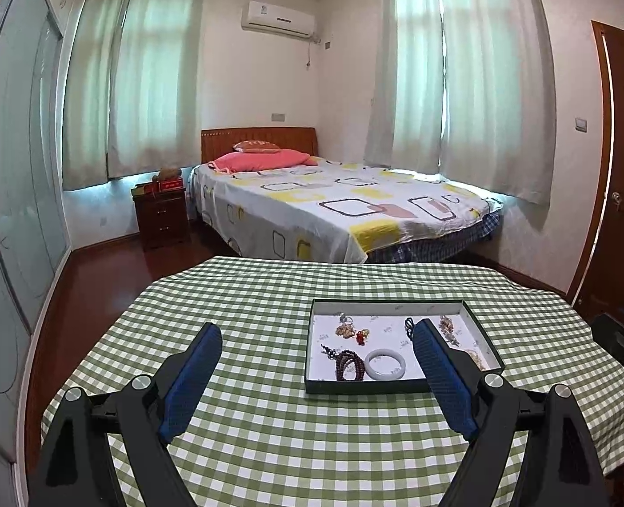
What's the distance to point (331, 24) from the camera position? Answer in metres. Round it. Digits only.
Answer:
2.3
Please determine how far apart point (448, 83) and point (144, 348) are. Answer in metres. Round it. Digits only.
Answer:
2.3
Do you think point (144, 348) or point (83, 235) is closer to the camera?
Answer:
point (144, 348)
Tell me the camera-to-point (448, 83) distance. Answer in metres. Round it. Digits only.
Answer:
1.6
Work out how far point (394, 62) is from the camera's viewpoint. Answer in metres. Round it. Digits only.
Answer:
1.8
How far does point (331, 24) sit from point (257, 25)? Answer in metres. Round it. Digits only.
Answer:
0.9
